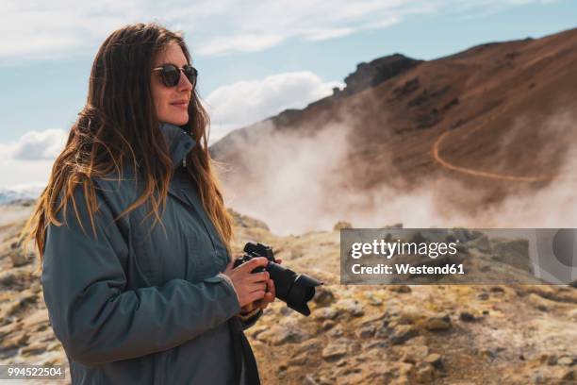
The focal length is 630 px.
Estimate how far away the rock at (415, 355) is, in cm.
497.7
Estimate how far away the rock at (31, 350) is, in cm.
612.1
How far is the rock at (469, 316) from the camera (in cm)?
561.9
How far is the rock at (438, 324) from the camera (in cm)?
535.5
